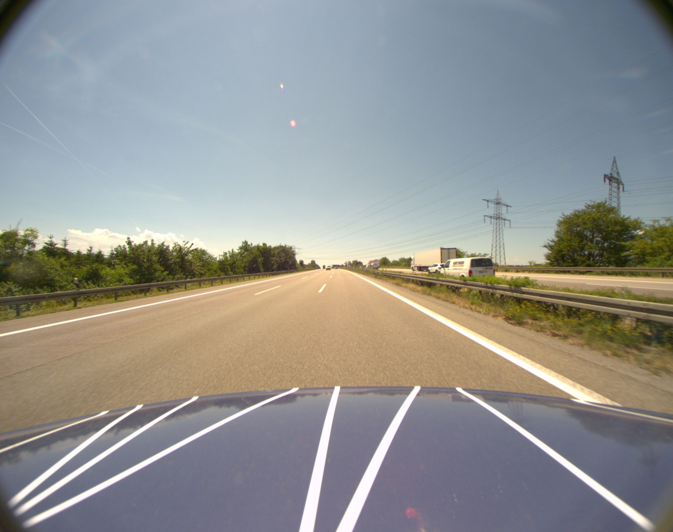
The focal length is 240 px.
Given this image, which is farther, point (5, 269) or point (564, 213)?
point (564, 213)

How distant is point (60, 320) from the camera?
8.70m

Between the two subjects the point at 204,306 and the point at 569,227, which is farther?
the point at 569,227

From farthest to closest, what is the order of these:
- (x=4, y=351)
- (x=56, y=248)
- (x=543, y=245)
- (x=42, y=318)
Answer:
(x=543, y=245), (x=56, y=248), (x=42, y=318), (x=4, y=351)

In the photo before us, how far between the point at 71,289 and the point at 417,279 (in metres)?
21.0

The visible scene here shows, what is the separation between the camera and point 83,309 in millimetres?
10886

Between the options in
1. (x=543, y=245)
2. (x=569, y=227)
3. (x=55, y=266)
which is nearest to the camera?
(x=55, y=266)

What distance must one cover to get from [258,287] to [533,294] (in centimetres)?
1823

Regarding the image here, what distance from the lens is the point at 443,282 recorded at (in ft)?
39.3

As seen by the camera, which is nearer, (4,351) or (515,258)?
(4,351)

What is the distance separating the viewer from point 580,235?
2712cm

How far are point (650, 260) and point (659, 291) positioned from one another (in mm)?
14307

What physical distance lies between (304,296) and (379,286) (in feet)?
19.8

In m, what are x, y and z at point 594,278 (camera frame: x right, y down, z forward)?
(21.17, 0.77, 19.48)

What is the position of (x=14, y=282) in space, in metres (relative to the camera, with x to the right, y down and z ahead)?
(-17.97, 0.78, 13.13)

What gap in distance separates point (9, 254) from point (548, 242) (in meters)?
48.0

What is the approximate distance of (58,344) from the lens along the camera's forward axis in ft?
18.9

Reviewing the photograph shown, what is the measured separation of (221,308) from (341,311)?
5305 millimetres

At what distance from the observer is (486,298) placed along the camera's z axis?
28.4 feet

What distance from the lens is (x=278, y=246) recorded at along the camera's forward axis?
258 ft

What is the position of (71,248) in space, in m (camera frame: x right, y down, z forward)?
(-32.15, -2.38, 28.52)

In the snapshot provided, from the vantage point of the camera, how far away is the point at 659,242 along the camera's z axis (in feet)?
68.4

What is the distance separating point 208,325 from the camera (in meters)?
7.20
